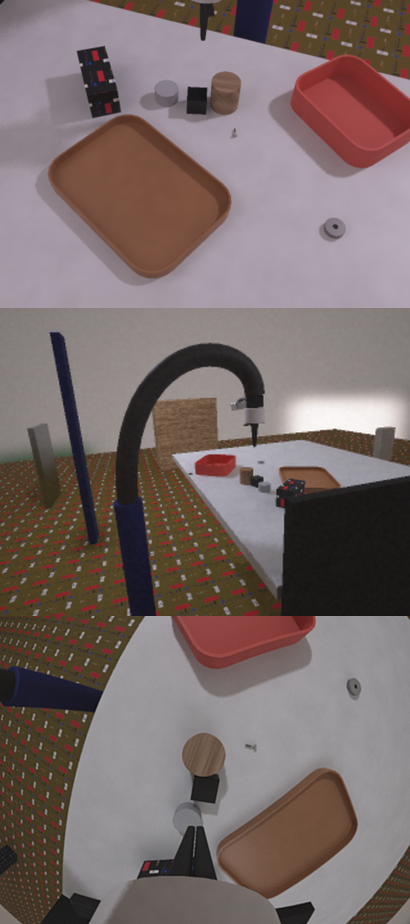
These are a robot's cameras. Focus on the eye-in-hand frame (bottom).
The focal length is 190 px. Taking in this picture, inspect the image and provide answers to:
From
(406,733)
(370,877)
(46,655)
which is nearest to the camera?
(406,733)

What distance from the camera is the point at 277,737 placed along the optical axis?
27.4 cm

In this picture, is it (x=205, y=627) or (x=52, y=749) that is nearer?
(x=205, y=627)

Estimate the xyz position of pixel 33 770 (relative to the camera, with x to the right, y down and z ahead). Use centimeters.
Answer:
(-122.0, -0.4, 99.8)

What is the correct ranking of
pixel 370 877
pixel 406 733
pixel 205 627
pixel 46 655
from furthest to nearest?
pixel 46 655 → pixel 370 877 → pixel 406 733 → pixel 205 627

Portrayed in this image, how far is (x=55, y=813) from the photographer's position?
1.064 m

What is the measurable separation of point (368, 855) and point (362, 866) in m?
0.033

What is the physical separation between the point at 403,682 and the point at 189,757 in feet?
1.680

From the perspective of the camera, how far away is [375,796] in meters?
0.296

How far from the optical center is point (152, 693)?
0.854ft

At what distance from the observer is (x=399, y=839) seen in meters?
0.326

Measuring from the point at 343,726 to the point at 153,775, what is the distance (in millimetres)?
328

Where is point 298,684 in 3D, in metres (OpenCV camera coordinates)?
(0.145, -0.131, 0.256)

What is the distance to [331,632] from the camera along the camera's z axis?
0.231m

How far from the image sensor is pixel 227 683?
0.845ft

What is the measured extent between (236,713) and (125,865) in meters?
0.340

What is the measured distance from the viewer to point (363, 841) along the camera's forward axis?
319mm

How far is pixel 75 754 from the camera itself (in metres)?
0.979

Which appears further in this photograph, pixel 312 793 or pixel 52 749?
pixel 52 749

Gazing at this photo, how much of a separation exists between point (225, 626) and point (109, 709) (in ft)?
0.718

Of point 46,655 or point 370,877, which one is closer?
point 370,877

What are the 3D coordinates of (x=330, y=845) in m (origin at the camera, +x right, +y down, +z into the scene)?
(0.253, 0.151, 0.313)

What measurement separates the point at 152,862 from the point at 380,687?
1.832 ft
